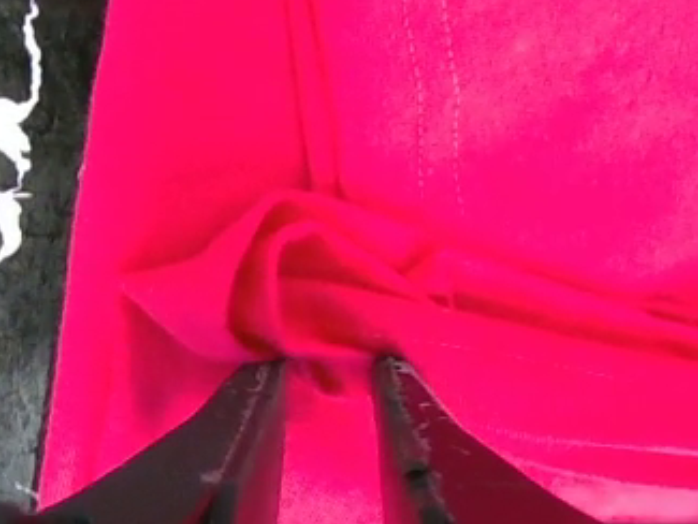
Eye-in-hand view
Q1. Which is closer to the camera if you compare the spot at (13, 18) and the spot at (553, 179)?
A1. The spot at (13, 18)

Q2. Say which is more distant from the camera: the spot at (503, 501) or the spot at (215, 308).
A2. The spot at (215, 308)

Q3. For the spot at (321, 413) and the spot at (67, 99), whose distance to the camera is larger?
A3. The spot at (321, 413)

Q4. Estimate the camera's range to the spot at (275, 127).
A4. Around 14.2 centimeters

